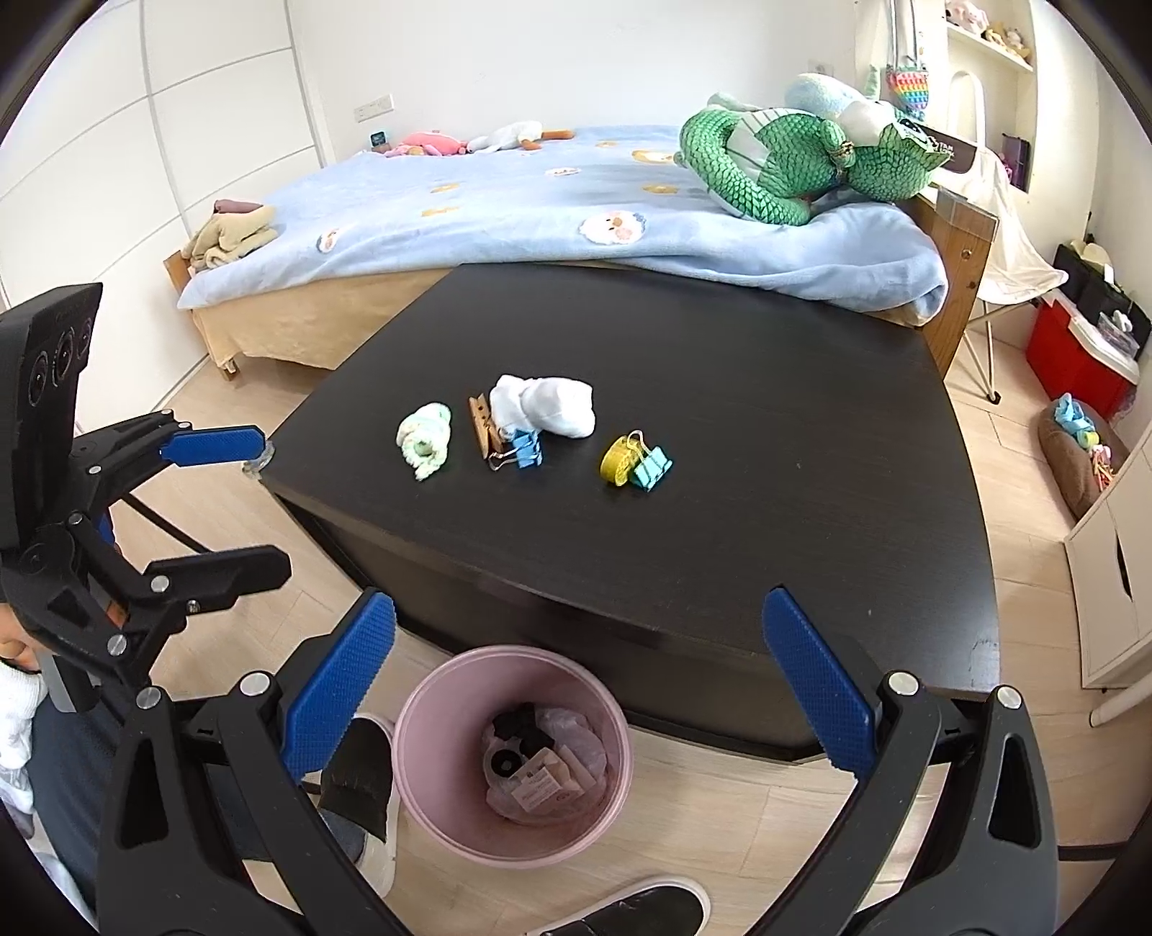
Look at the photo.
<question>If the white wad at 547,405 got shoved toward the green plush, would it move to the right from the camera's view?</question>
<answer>yes</answer>
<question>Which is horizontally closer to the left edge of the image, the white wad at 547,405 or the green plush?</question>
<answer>the white wad</answer>
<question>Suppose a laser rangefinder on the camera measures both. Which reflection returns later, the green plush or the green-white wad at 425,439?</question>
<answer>the green plush</answer>
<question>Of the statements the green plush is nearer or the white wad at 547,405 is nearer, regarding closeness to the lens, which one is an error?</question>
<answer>the green plush is nearer</answer>
